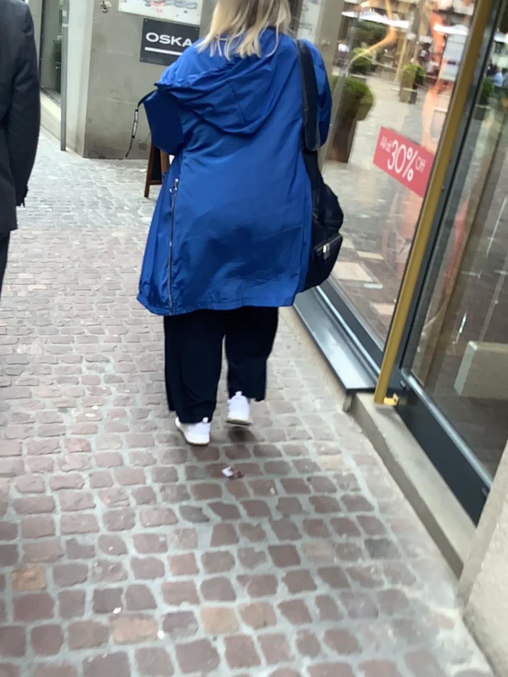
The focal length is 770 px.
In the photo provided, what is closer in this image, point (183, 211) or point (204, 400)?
point (183, 211)

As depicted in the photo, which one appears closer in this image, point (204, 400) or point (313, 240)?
point (313, 240)

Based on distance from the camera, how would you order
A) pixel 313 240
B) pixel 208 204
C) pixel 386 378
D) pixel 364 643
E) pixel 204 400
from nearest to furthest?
1. pixel 364 643
2. pixel 208 204
3. pixel 313 240
4. pixel 204 400
5. pixel 386 378

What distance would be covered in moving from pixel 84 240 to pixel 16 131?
9.13 feet

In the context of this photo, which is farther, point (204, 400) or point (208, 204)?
point (204, 400)

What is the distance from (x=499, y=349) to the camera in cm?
314

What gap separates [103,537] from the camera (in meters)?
2.19

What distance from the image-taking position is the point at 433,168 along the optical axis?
2644mm

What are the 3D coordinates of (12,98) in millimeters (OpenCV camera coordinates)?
(-646, -641, 2064)

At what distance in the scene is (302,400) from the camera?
3.19m

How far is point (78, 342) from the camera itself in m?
3.48

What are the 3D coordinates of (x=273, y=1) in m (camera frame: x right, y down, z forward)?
(0.06, -0.94, 2.15)

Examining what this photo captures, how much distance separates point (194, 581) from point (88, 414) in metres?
0.99

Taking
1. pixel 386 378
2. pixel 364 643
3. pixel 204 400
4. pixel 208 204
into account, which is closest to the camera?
pixel 364 643

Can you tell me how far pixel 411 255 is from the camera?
2837 mm

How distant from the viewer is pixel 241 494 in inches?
97.6

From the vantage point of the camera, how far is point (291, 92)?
2242 millimetres

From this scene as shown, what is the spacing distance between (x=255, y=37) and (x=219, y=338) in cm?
97

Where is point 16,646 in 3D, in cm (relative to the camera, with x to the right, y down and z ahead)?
(-55, 71, 177)

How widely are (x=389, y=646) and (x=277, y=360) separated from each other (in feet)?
5.94

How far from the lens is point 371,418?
298 centimetres

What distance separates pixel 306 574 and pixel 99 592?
0.56 m

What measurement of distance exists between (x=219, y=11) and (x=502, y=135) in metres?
1.07
